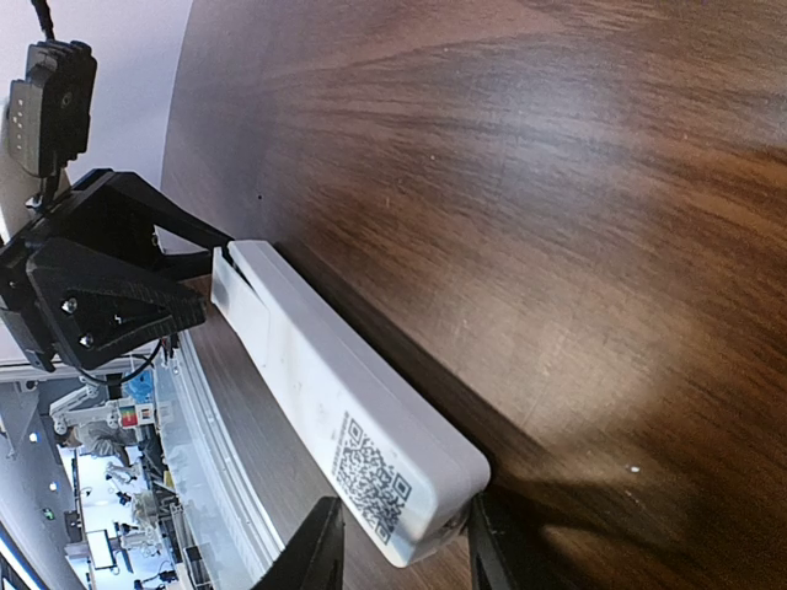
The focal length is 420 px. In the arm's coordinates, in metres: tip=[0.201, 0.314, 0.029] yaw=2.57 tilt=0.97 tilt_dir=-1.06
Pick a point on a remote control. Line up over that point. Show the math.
Remote control: at (333, 407)
Going straight down, the gripper lands at: (406, 515)
Gap right in the image ≈ -0.023 m
Gap up in the image ≈ 0.025 m
Image right, in the arm's axes = (cos(yaw), sin(yaw)) = (cos(2.57), sin(2.57)) = (-0.841, 0.541)
Image up, in the arm's axes = (-sin(yaw), cos(yaw)) = (-0.541, -0.841)
Move = gap right * image right + gap up * image up = -0.023 * (-0.841, 0.541) + 0.025 * (-0.541, -0.841) = (0.006, -0.033) m
Target = tip + move = (0.201, 0.314) + (0.006, -0.033) = (0.207, 0.281) m
Length of the move = sqrt(0.006^2 + (-0.033)^2) = 0.034 m
Already lined up (within 0.02 m)? 0.034 >= 0.02, so no
